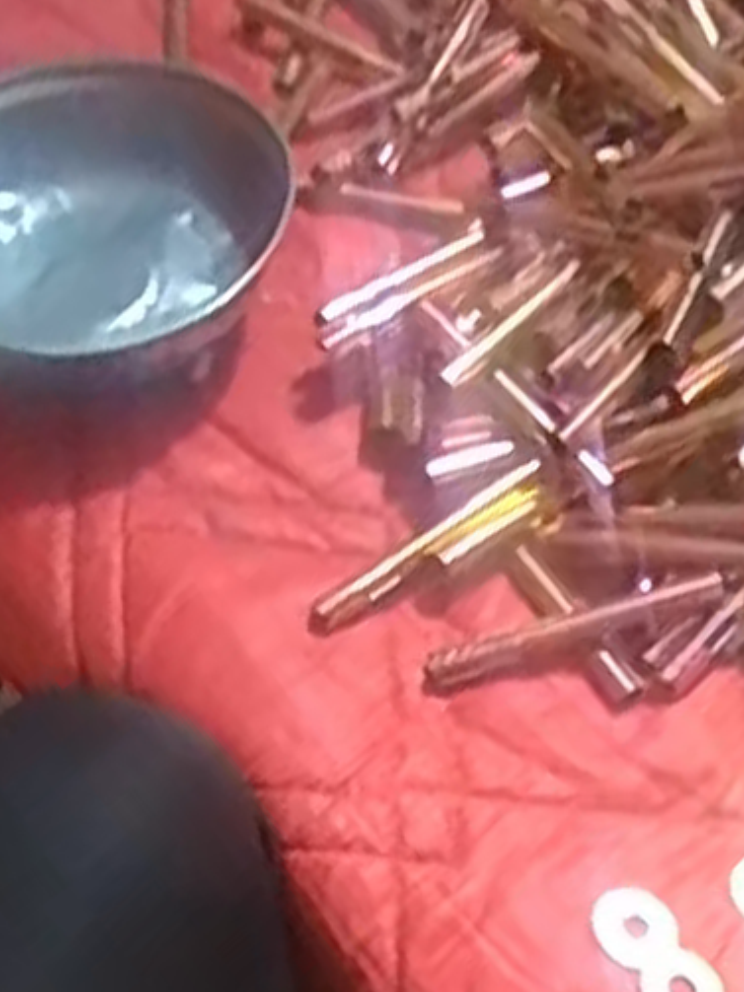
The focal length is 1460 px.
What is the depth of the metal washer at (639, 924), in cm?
40.1
